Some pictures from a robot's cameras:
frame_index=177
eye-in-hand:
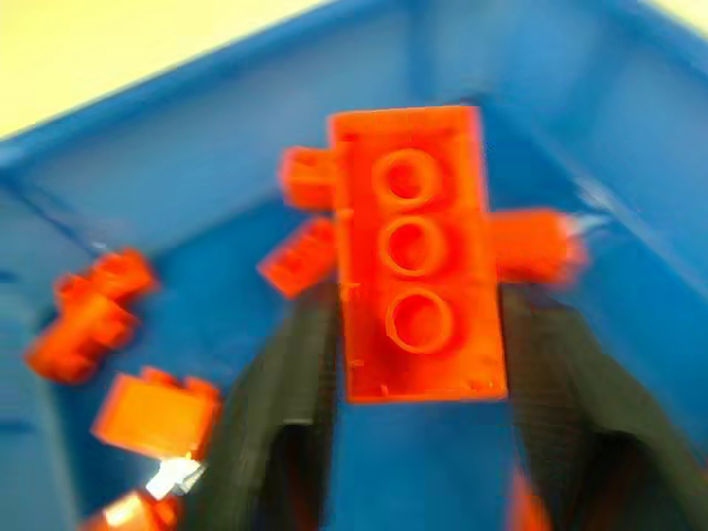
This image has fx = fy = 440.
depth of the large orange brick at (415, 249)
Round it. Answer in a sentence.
The large orange brick at (415, 249) lies at roughly 0.10 m from the camera.

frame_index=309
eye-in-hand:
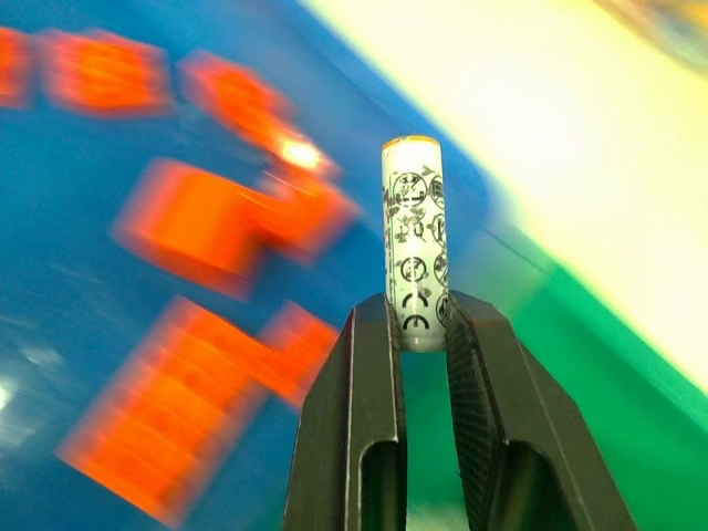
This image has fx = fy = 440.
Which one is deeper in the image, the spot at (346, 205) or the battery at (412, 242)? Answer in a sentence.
Of the battery at (412, 242) and the spot at (346, 205), the camera is farther from the spot at (346, 205).

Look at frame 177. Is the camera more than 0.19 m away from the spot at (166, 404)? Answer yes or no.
No.

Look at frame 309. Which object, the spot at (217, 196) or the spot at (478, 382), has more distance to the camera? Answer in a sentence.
Between the spot at (217, 196) and the spot at (478, 382), the object deeper in the scene is the spot at (217, 196).

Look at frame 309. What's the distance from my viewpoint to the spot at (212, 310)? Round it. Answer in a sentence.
The distance between the lens and the spot at (212, 310) is 0.15 m.

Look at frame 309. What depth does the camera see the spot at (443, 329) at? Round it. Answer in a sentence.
The spot at (443, 329) sits 0.09 m from the camera.

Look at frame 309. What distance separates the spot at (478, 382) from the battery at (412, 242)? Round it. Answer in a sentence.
Taking depth into account, the spot at (478, 382) and the battery at (412, 242) are 0.04 m apart.

